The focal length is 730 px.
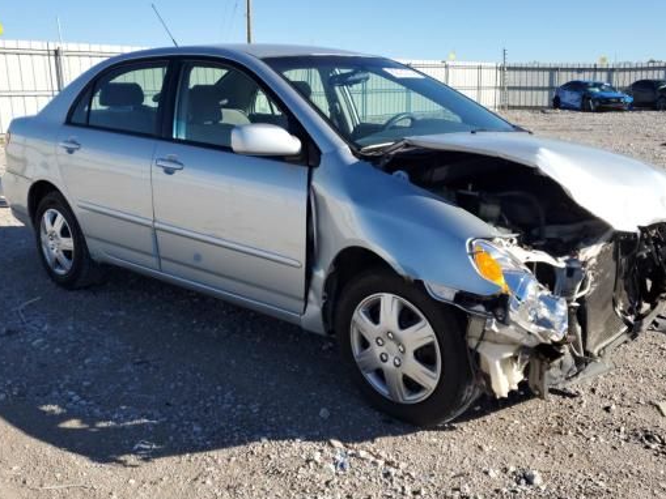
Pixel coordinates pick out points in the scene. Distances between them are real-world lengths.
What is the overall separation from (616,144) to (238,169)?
13703 mm

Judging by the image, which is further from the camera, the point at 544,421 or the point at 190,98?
the point at 190,98

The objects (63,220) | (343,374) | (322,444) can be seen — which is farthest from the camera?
(63,220)

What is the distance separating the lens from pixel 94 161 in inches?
192

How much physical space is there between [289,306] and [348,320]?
44 centimetres

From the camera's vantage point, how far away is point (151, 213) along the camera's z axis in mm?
4497

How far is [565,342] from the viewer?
3.18 m

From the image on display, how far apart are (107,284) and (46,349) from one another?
47.2 inches

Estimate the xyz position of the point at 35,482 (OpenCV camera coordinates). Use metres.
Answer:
(-1.23, 0.97, 3.08)

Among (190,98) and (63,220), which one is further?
(63,220)

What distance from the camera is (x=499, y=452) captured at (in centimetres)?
326

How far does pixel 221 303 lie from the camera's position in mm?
5104

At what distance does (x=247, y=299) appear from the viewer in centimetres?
409

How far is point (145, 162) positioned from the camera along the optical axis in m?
4.48

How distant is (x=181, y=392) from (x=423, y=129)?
194cm

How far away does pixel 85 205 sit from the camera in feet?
16.5

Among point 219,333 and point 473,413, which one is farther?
point 219,333

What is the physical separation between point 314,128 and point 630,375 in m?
2.16

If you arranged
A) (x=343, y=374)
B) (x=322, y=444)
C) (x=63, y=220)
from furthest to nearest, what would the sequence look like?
(x=63, y=220), (x=343, y=374), (x=322, y=444)

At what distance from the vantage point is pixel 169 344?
14.6 feet

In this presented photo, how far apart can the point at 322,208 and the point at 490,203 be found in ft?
2.70

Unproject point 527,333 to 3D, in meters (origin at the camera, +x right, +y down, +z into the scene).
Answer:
(0.80, 0.35, 3.01)

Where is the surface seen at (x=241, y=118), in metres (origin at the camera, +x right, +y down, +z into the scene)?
(-0.53, -0.76, 4.25)
